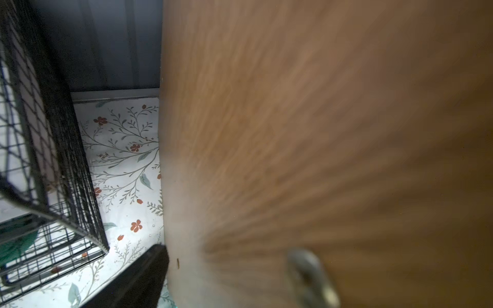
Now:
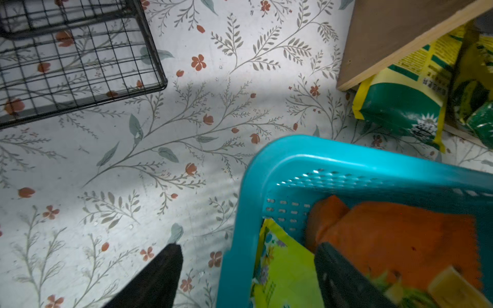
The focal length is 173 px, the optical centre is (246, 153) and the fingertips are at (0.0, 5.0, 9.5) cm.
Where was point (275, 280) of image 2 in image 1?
out of view
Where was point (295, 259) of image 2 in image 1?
out of view
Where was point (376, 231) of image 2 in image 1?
out of view
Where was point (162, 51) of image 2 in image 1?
[107, 223]
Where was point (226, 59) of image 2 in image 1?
[158, 219]
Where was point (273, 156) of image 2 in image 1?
out of view
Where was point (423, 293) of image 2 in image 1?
out of view
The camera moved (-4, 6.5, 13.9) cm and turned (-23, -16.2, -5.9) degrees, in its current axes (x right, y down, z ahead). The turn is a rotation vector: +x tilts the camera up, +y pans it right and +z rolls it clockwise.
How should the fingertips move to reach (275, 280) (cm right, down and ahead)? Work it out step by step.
Match in image 1: out of view, so can't triangulate
Estimated depth: about 14.3 cm
Right of the camera: about 2.4 cm
Down from the camera: about 9.9 cm
From the fingertips = (right, down, depth) - fingertips = (2.4, 9.9, 14.3) - (0.0, 5.0, 9.5) = (2.4, 4.9, 4.8) cm
Between the fingers? no
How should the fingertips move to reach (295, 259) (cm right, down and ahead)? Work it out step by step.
Match in image 1: out of view, so can't triangulate
Estimated depth: about 14.3 cm
Right of the camera: about 4.1 cm
Down from the camera: about 8.2 cm
From the fingertips = (right, down, depth) - fingertips = (4.1, 8.2, 14.3) - (0.0, 5.0, 9.5) = (4.1, 3.2, 4.8) cm
Between the fingers? no
